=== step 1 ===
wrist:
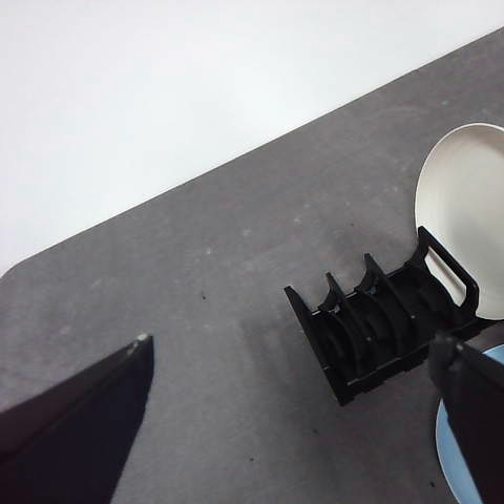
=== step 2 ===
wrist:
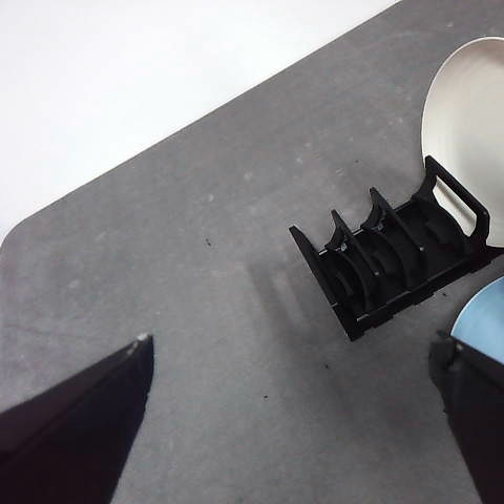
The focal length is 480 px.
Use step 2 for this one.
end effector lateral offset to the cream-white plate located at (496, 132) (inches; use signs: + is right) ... 8.0
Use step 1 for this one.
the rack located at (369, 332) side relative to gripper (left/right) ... right
